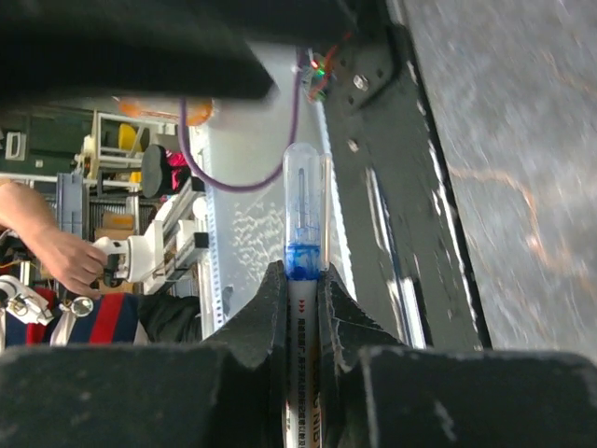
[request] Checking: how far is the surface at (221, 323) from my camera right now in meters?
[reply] Roughly 0.646 metres.
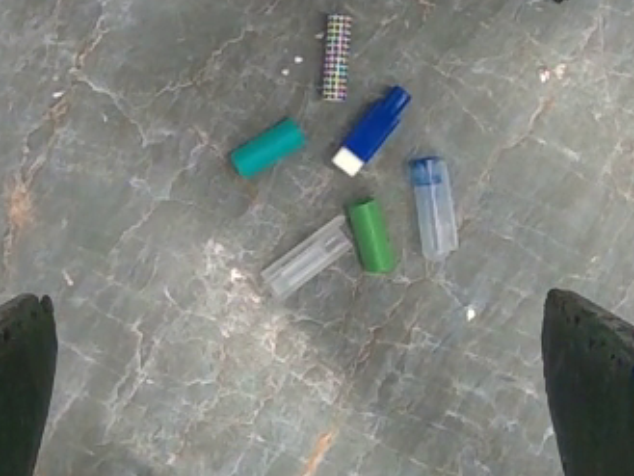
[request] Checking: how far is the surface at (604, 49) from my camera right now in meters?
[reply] Roughly 0.351 metres.
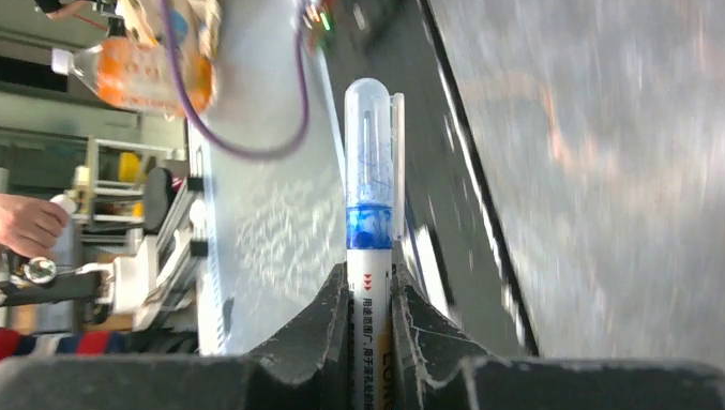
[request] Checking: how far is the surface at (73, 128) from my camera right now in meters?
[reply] Roughly 4.525 metres.
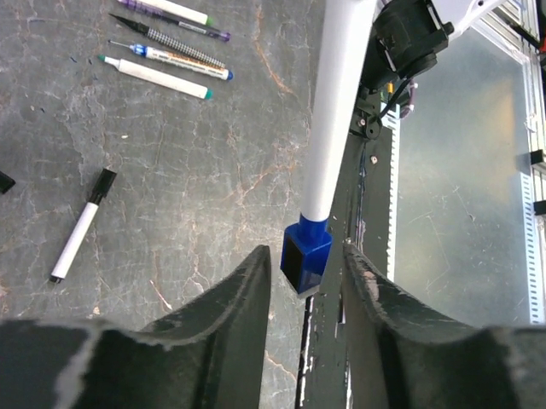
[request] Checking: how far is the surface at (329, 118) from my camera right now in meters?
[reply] Roughly 0.089 metres.
